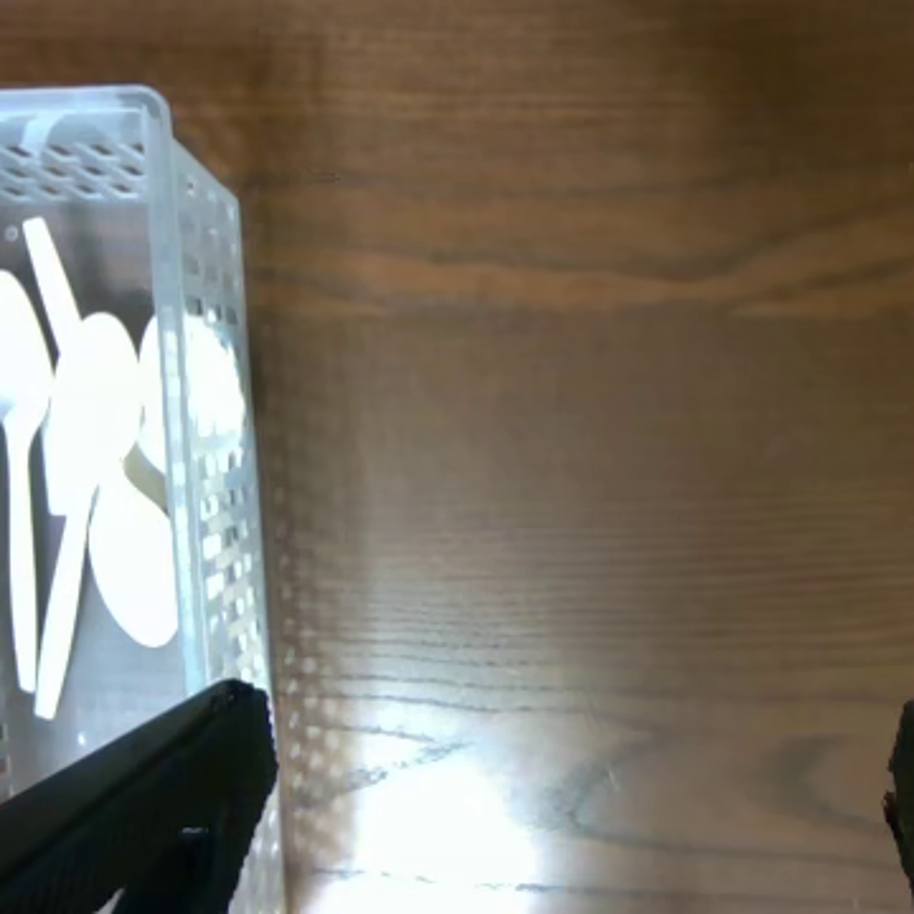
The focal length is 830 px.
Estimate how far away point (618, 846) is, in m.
0.36
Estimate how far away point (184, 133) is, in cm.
32.8
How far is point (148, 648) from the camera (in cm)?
34.0
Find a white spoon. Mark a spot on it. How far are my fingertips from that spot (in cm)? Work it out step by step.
Where the fingertips would meet: pixel (574, 756), depth ≈ 9.5 cm
White spoon: pixel (95, 389), depth ≈ 31.7 cm
Ahead = object depth − fingertip depth = 31.7 − 9.5 = 22.2 cm
Right of the fingertips ≈ -18.6 cm
Down from the fingertips ≈ -6.0 cm
Straight-line distance = √(ahead² + right² + down²) = √(22.2² + (-18.6)² + (-6.0)²) = 29.6 cm
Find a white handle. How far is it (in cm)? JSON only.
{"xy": [72, 547], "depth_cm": 32.7}
